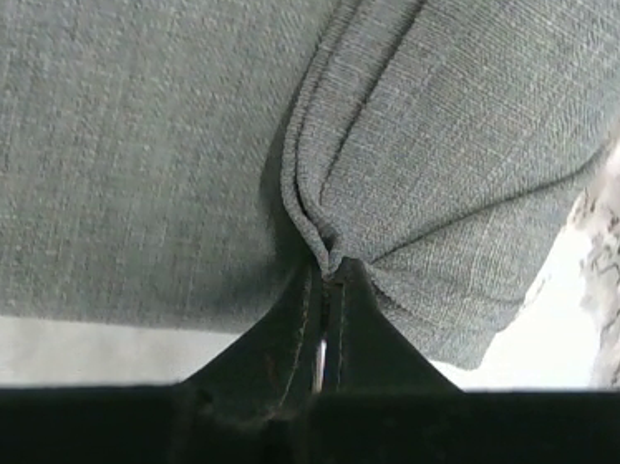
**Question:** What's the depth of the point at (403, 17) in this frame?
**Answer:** Its depth is about 13.4 cm.

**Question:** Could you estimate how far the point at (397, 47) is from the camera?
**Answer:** Approximately 13.6 cm.

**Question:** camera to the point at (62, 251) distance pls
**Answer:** 14.6 cm or so.

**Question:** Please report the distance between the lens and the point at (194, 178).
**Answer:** 14.3 cm or so.

